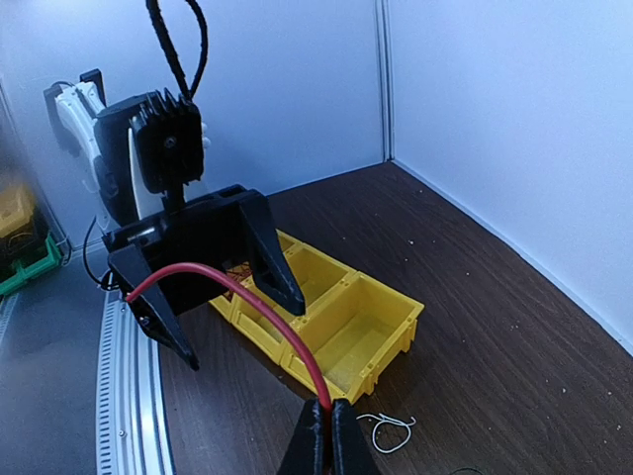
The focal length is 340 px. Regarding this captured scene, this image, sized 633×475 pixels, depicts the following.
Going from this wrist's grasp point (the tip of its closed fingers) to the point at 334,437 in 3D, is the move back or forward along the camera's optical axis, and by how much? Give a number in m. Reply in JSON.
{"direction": "back", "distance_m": 0.022}

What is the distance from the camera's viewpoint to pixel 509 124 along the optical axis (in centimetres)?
55.9

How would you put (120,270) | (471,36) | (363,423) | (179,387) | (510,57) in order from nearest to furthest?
(120,270), (363,423), (179,387), (510,57), (471,36)

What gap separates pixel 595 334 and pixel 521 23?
0.56 m

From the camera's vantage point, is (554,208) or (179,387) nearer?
(179,387)

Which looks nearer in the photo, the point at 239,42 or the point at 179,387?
the point at 179,387

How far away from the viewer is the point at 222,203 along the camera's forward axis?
213 mm

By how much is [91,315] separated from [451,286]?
0.72m

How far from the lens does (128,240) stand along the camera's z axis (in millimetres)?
187

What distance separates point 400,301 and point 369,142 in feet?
2.16

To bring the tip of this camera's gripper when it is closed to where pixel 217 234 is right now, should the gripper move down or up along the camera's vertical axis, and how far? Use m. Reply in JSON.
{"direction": "up", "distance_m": 0.055}

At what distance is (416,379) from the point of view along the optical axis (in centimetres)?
43.3

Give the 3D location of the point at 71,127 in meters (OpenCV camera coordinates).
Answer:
(-0.316, -0.137, 0.328)

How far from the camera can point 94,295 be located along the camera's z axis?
63.0cm

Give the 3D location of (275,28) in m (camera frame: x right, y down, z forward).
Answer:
(-0.113, -0.510, 0.714)

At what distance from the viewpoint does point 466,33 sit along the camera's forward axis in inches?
22.21

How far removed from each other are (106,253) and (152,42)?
0.54 meters

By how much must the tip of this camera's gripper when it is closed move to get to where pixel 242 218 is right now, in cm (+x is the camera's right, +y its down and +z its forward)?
(-5.1, -6.5, 11.6)

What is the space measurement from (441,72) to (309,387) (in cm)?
70.7

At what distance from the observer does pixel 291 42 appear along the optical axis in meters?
0.75

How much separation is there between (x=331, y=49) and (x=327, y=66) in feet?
0.16

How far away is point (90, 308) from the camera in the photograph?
0.60 m

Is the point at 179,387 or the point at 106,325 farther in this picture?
the point at 106,325

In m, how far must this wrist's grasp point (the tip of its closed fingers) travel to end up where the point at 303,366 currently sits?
0.35

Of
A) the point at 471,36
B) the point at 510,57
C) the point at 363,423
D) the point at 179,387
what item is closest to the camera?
the point at 363,423

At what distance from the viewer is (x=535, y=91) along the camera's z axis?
1.555ft

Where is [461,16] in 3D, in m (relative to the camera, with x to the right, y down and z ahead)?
(0.292, -0.457, 0.555)
